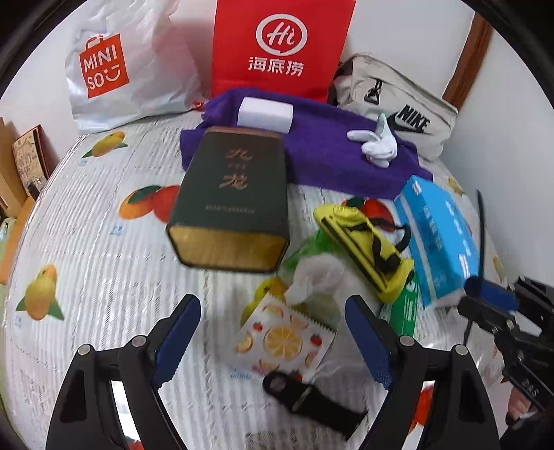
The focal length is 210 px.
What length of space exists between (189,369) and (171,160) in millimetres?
232

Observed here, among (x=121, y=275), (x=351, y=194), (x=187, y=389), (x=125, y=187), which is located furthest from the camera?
(x=351, y=194)

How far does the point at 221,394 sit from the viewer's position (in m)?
0.119

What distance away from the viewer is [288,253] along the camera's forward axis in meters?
0.194

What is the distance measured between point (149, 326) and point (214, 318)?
54 mm

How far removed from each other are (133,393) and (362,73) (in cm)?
53.7

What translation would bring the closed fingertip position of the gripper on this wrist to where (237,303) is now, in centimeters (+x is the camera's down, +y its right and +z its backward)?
(1.5, -2.8, -3.0)

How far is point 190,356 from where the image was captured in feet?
0.428

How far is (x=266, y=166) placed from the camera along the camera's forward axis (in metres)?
0.157

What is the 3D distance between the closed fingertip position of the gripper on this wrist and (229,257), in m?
0.045

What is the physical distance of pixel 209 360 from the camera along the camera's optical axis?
13.1 cm

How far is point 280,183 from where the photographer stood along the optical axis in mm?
151

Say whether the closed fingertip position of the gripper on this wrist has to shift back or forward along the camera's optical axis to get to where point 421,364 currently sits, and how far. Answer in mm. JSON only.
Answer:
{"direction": "back", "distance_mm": 77}

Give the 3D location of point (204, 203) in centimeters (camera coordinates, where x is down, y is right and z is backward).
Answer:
(-2.4, -4.3, -12.9)

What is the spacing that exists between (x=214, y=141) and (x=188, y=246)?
9.4 cm

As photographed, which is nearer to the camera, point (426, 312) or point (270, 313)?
point (270, 313)

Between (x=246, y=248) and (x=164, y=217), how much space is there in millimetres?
104

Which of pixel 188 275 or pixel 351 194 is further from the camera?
pixel 351 194

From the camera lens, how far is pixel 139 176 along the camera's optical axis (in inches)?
8.30

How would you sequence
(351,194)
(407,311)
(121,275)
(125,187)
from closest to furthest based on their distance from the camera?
1. (121,275)
2. (407,311)
3. (125,187)
4. (351,194)

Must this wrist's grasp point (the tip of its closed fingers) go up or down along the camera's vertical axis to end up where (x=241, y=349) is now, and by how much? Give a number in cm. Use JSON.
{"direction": "down", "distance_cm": 4.2}

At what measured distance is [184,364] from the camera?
0.126 metres

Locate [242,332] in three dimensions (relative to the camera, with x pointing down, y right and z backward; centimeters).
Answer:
(6.6, -2.2, -14.2)

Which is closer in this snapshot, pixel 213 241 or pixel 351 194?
pixel 213 241

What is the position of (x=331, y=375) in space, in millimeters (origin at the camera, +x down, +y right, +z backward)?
(106, 45, -139)

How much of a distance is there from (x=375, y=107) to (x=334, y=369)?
0.456 metres

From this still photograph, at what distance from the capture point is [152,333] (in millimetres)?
74
